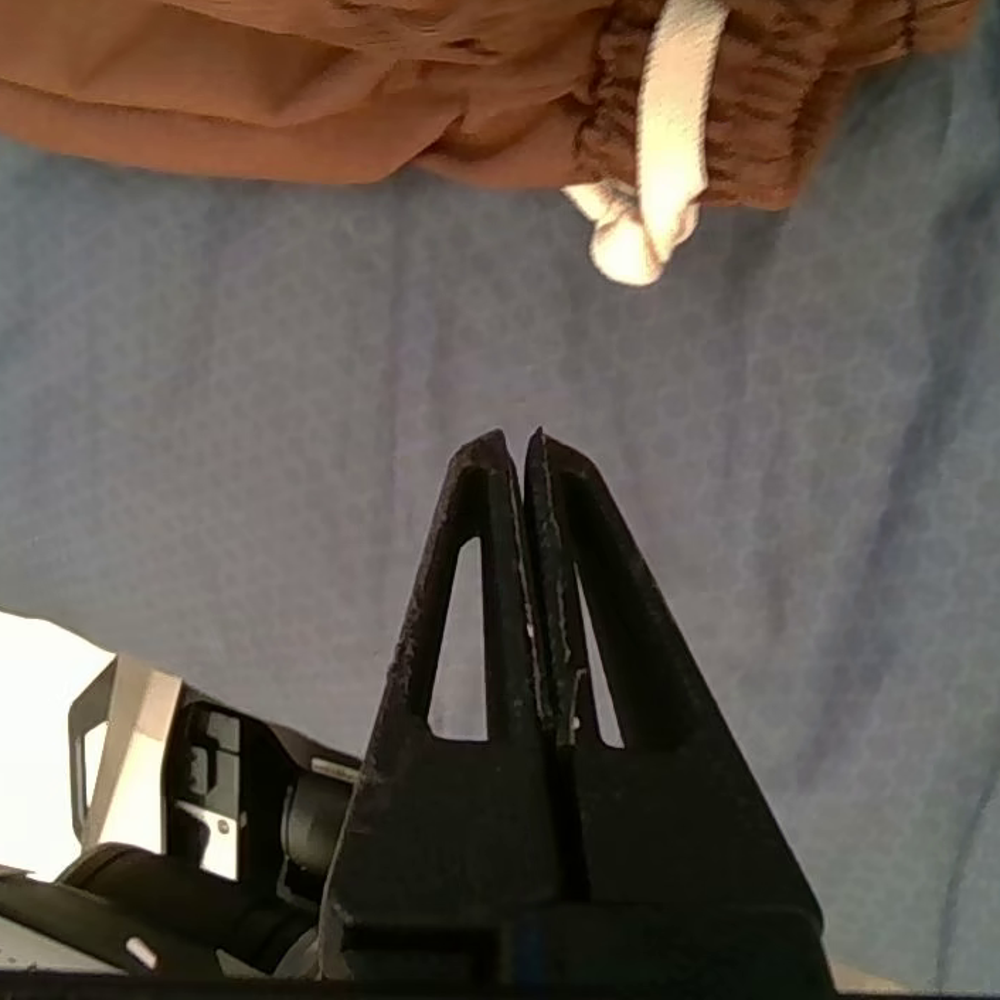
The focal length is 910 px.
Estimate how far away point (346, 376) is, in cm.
24.1
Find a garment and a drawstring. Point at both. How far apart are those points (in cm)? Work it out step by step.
Garment: at (299, 81), depth: about 20.4 cm
Drawstring: at (645, 216), depth: about 17.0 cm
Difference in the image plane: about 8.1 cm
Depth difference = 20.4 - 17.0 = 3.4 cm
Total distance = sqrt(difference in the image plane^2 + depth difference^2) = sqrt(8.1^2 + 3.4^2) = 8.8 cm
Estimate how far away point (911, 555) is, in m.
0.186
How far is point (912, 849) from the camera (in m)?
0.205
